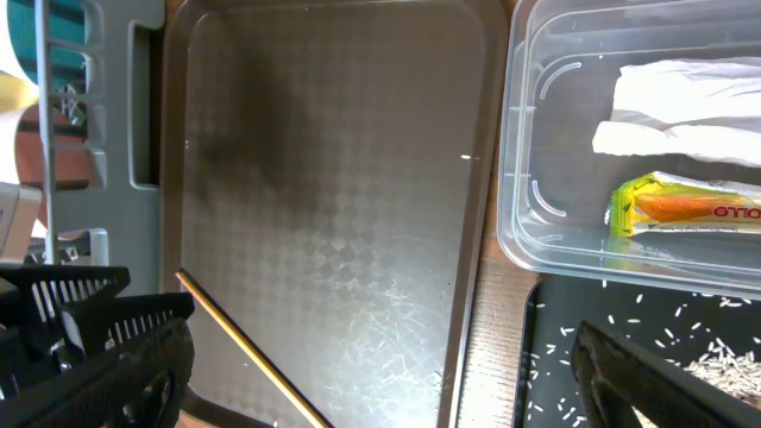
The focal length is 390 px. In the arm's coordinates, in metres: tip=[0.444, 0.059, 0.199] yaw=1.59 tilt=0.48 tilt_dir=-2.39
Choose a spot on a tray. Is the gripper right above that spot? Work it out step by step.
Tray: pixel (331, 95)
Where the gripper would land: (468, 239)
Offset right in the picture ≈ -0.112 m
Offset up in the picture ≈ 0.111 m
Picture right, in the arm's axes = (cos(yaw), sin(yaw)) = (cos(1.59), sin(1.59)) = (-0.019, 1.000)
Picture up, in the arm's axes = (-sin(yaw), cos(yaw)) = (-1.000, -0.019)
Move = offset right * picture right + offset up * picture up = -0.112 * (-0.019, 1.000) + 0.111 * (-1.000, -0.019) = (-0.109, -0.114) m
Target = tip + move = (0.444, 0.059) + (-0.109, -0.114) = (0.335, -0.055) m
Length of the move = sqrt((-0.109)^2 + (-0.114)^2) = 0.158 m
Lined up (within 0.02 m)? 0.158 >= 0.02, so no
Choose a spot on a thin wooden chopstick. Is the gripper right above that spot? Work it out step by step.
Thin wooden chopstick: pixel (276, 376)
Where the gripper would land: (468, 239)
Offset right in the picture ≈ -0.173 m
Offset up in the picture ≈ -0.140 m
Picture right, in the arm's axes = (cos(yaw), sin(yaw)) = (cos(1.59), sin(1.59)) = (-0.019, 1.000)
Picture up, in the arm's axes = (-sin(yaw), cos(yaw)) = (-1.000, -0.019)
Move = offset right * picture right + offset up * picture up = -0.173 * (-0.019, 1.000) + (-0.140) * (-1.000, -0.019) = (0.143, -0.170) m
Target = tip + move = (0.444, 0.059) + (0.143, -0.170) = (0.587, -0.111) m
Length of the move = sqrt(0.143^2 + (-0.170)^2) = 0.222 m
Lined up (within 0.02 m)? 0.222 >= 0.02, so no
